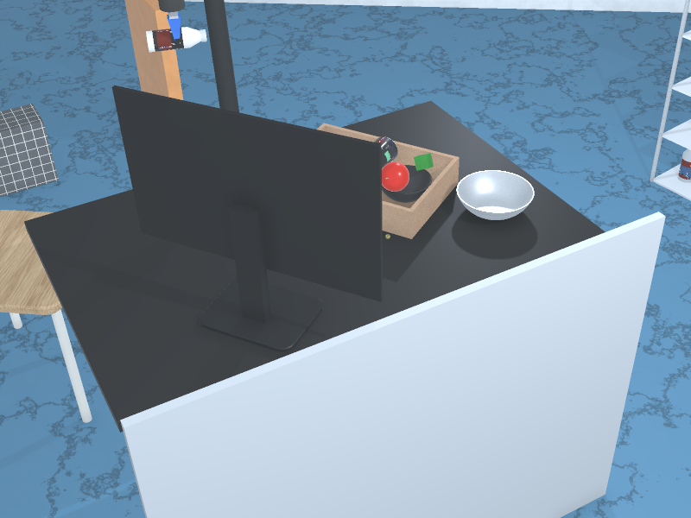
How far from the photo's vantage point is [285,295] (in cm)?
196.5

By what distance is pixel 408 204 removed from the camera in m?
2.23

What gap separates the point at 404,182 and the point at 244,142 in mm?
583

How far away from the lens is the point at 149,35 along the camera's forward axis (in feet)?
7.50

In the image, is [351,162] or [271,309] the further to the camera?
[271,309]

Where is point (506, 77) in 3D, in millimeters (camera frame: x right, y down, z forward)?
(766, -865, 4438)

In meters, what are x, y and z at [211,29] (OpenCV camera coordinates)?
(-0.293, -0.500, 2.037)

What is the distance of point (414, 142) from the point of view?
2466mm

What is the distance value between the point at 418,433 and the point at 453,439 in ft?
0.37

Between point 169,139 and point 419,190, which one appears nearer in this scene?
point 169,139

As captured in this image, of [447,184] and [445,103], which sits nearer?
[447,184]

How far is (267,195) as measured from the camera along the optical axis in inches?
67.93

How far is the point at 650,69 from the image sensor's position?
4.45 meters

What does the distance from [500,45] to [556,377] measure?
297.9 cm

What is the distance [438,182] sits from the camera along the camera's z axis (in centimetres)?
217.6

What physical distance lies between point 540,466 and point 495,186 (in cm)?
68.6

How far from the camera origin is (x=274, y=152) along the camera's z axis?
165.7 centimetres
